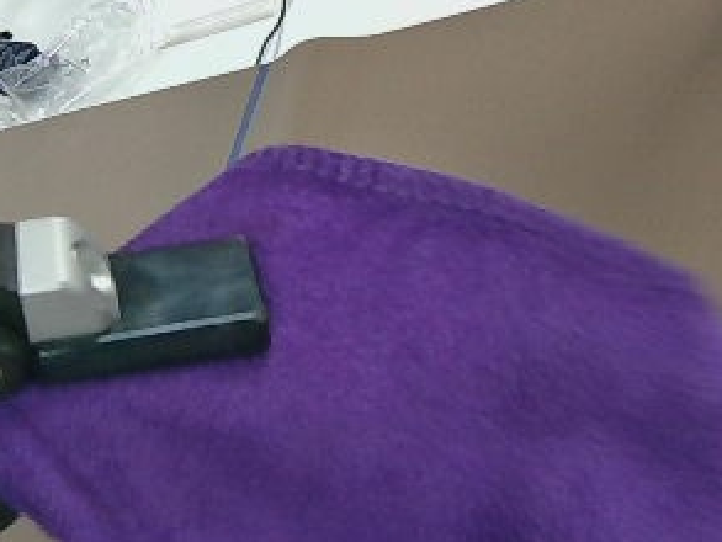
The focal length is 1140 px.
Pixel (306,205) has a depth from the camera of 225 millimeters.
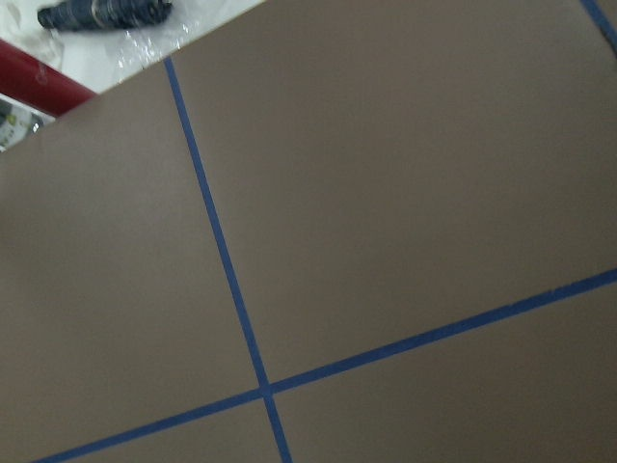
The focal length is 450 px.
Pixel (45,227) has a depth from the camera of 583 millimeters.
